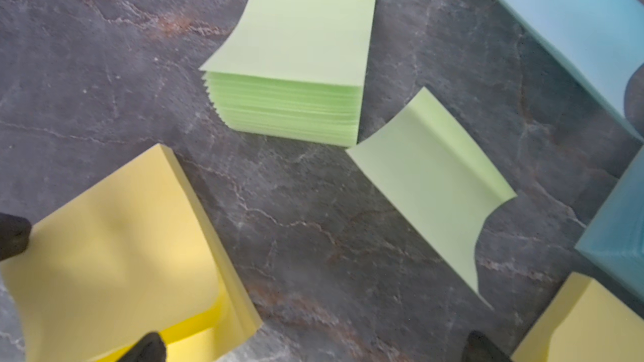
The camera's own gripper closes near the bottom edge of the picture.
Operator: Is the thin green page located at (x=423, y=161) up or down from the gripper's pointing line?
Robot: up
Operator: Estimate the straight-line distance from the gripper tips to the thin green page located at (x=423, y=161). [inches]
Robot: 3.0 inches
